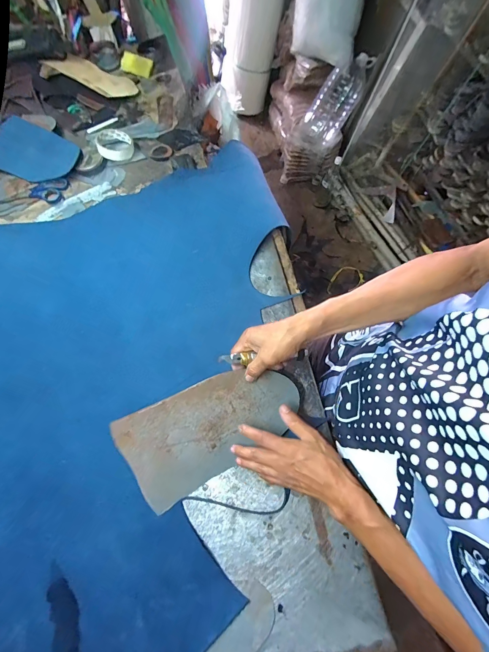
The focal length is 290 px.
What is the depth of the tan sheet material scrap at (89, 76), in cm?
82.3
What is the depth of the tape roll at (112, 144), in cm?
73.2
